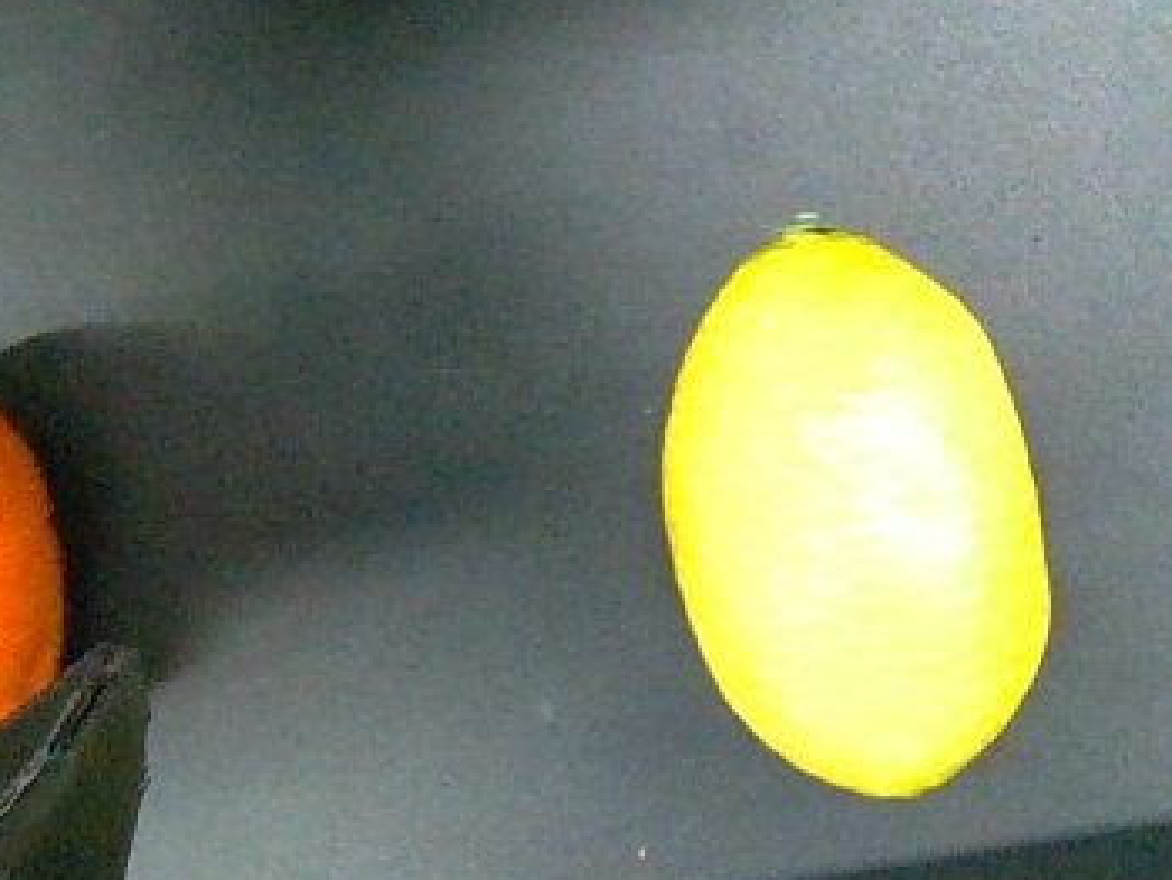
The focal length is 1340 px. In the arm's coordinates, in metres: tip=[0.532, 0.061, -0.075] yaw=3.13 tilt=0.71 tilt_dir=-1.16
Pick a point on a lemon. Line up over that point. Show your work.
Lemon: pixel (861, 508)
Going straight down, the gripper lands at: (825, 637)
Error right in the picture ≈ 0.005 m
Error up in the picture ≈ 0.017 m
Picture right, in the arm's axes = (cos(yaw), sin(yaw)) = (cos(3.13), sin(3.13)) = (-1.000, 0.012)
Picture up, in the arm's axes = (-sin(yaw), cos(yaw)) = (-0.012, -1.000)
Move = error right × picture right + error up × picture up = 0.005 × (-1.000, 0.012) + 0.017 × (-0.012, -1.000) = (-0.005, -0.017) m
Goal = tip + move = (0.532, 0.061) + (-0.005, -0.017) = (0.527, 0.044) m
Distance to move = √((-0.005)² + (-0.017)²) = 0.018 m
Lined up before moving (within 0.02 m)? 0.018 < 0.02, so yes
